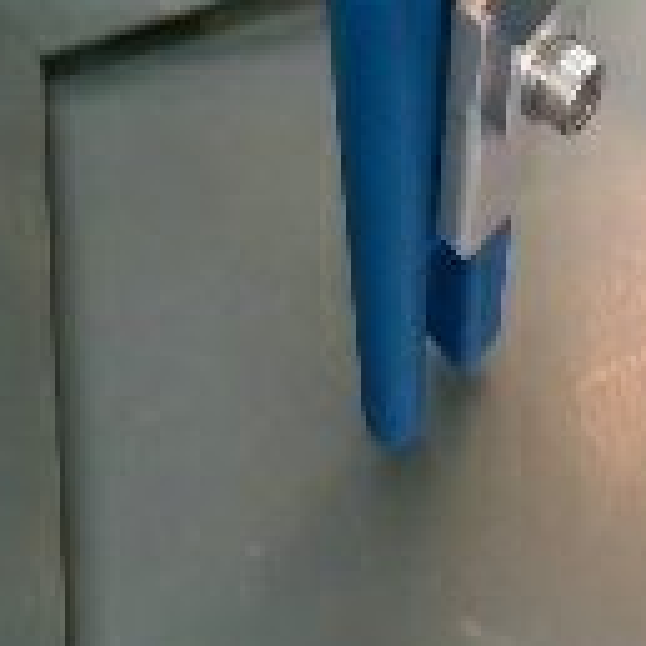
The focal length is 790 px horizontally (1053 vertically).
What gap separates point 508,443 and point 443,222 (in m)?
0.067

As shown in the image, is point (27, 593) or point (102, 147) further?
point (102, 147)

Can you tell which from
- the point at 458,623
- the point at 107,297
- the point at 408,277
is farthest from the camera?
the point at 107,297

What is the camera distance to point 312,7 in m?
0.275

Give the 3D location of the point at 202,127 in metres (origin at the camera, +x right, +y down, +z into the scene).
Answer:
(-0.038, -0.047, 0.255)

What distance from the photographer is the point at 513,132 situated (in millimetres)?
123

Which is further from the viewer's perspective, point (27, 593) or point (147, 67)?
point (147, 67)

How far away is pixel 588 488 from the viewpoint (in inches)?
7.35

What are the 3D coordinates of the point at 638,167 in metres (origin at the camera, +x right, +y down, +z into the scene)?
(0.095, -0.035, 0.228)

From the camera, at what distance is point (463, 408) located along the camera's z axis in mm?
201

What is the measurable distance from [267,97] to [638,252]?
12.2cm

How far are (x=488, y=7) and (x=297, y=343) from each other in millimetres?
112

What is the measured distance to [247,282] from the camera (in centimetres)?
22.6

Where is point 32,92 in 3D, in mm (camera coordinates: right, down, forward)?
(-91, -54, 253)

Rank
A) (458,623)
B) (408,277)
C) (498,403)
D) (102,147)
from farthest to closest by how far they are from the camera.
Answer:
(102,147) → (498,403) → (458,623) → (408,277)

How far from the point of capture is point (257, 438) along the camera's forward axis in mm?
203

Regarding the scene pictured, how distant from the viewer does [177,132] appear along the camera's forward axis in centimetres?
25.6

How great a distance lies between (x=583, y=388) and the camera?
7.82 inches

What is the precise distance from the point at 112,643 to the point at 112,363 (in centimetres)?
5.9

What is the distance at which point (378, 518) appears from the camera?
19.0 cm

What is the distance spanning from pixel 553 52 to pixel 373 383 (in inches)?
3.03

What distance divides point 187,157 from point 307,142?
0.124 feet

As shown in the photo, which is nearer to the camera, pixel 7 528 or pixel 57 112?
pixel 7 528
